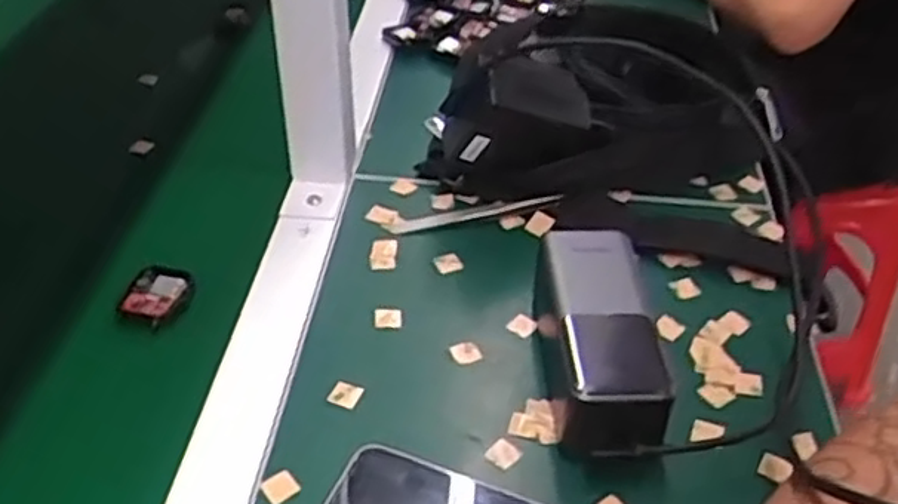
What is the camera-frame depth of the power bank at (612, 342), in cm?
48.5
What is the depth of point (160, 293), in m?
0.54
